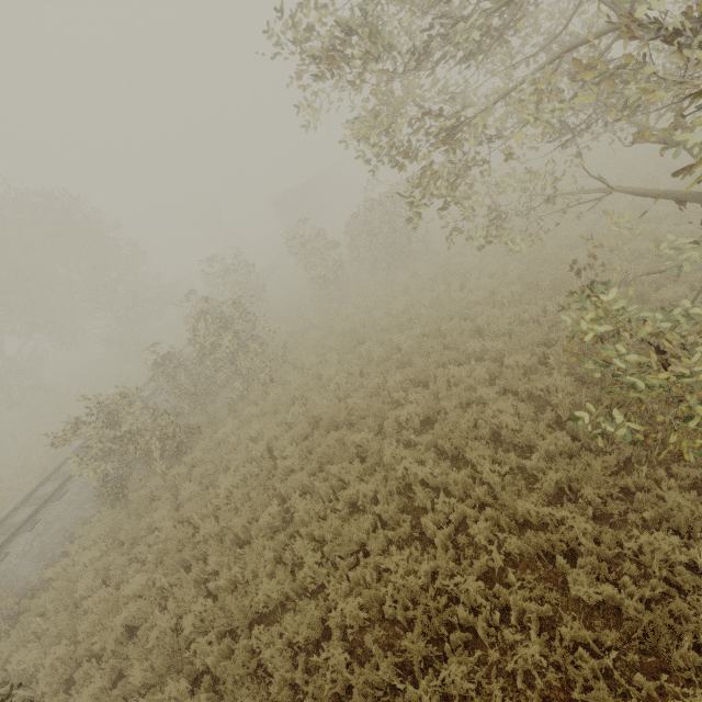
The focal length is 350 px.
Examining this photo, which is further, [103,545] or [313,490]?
[103,545]

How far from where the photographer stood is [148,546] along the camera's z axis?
29.5 feet

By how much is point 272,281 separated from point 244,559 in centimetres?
2243

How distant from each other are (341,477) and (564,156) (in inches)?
1070

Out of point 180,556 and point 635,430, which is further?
point 180,556

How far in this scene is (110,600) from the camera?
805cm

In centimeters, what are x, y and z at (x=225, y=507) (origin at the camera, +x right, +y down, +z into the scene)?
(-301, 375, 842)

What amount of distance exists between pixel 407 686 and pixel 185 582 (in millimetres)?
5017

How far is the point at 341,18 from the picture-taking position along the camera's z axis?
388cm

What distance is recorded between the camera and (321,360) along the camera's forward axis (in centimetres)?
1350

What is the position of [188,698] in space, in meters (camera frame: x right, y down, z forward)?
(-2.58, 5.49, 5.55)

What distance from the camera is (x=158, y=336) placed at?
28.0 m

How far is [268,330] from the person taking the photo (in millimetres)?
13727

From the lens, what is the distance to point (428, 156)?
20.4 feet

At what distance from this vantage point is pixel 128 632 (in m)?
7.25

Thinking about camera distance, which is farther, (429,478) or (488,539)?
(429,478)

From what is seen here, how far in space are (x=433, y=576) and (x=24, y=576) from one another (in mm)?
10915

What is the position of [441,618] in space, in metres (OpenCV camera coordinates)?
(1.32, 3.90, 5.13)

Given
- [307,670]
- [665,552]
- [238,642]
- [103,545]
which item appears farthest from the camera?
[103,545]

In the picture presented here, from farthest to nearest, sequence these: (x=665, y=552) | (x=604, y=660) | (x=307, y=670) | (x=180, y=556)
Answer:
(x=180, y=556) → (x=307, y=670) → (x=665, y=552) → (x=604, y=660)

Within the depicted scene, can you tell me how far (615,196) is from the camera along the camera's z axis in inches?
587

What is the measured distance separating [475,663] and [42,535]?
1240 centimetres

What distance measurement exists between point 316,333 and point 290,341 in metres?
2.06
